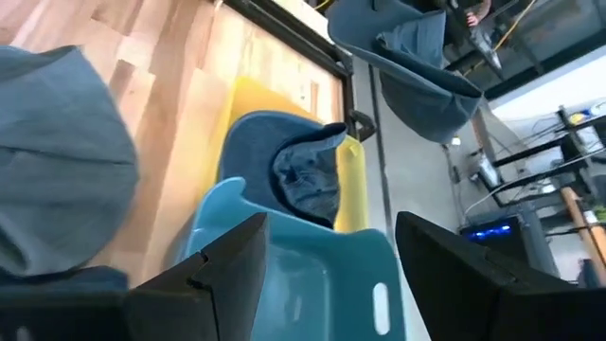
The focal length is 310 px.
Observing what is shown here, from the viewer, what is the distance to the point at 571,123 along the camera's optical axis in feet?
9.88

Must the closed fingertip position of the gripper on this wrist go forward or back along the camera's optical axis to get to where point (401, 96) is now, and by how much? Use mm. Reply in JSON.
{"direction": "forward", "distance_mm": 250}

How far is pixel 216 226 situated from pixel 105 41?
0.27 meters

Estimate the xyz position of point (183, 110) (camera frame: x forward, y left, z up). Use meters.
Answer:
(0.414, 0.170, 0.082)

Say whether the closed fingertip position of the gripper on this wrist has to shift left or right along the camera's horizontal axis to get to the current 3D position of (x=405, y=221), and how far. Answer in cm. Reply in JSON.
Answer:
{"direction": "right", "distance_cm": 2.1}

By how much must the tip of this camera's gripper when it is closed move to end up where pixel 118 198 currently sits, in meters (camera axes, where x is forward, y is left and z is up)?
(0.191, 0.198, -0.008)

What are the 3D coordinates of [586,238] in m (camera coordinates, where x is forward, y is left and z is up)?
(2.242, -2.052, -0.495)

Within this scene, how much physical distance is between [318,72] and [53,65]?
0.48 meters

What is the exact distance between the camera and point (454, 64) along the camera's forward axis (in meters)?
2.98

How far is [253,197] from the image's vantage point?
397mm

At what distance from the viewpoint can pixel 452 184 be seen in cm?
312.4

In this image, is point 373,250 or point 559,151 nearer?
point 373,250

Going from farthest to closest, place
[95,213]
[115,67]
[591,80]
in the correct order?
[591,80]
[115,67]
[95,213]

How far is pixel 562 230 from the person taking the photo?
101.90 inches

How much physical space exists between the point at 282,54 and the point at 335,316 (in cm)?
48.0

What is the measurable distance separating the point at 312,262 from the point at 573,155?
3554mm

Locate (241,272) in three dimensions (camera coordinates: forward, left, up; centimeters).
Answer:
(7.4, 1.6, -2.5)

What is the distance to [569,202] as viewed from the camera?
241.0 centimetres

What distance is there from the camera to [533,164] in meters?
3.51

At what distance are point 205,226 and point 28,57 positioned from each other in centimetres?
23.0

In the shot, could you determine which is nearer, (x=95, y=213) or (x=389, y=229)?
(x=95, y=213)

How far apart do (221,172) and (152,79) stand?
0.16 meters

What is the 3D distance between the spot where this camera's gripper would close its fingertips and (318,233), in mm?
316

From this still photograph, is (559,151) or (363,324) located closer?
(363,324)

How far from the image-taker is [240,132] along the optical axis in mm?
415

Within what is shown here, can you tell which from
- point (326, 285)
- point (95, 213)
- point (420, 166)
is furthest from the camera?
point (420, 166)

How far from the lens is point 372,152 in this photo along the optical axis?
2354 millimetres
